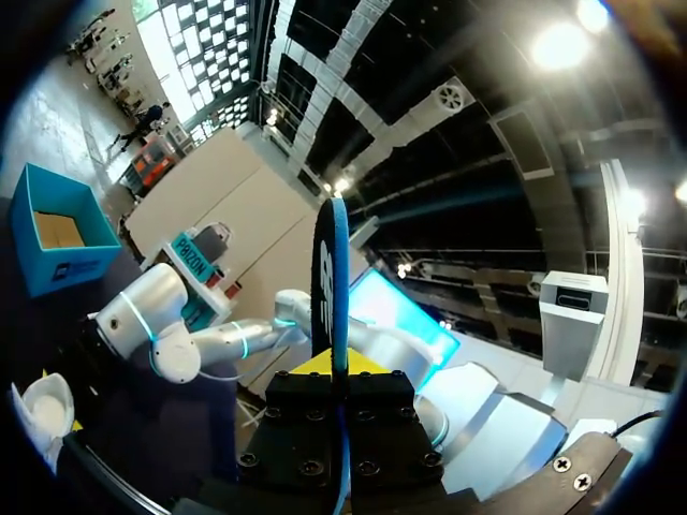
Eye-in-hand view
[request] How much farther from the camera is the point at x=274, y=152 than the point at x=380, y=98?
[reply] 3.91 m
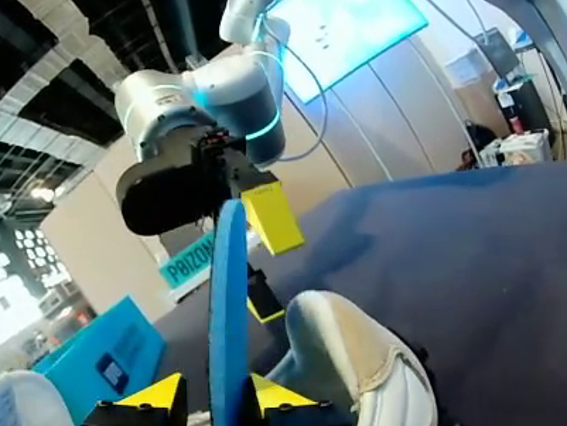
[request] How much farther from the camera is the point at x=193, y=53 than the point at x=126, y=239?
[reply] 3.74 m
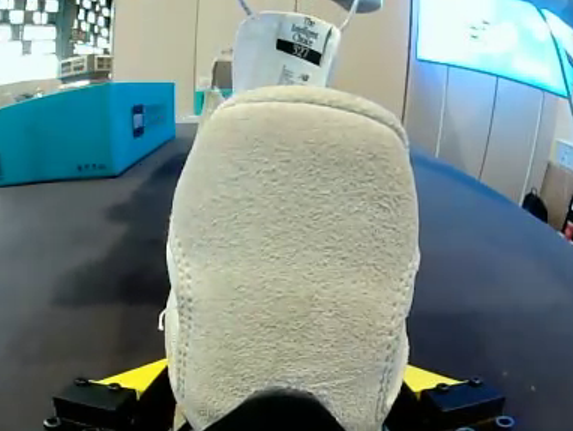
[request] How much farther from the camera is the point at x=297, y=6 than the point at x=57, y=302?
[reply] 1.79 m
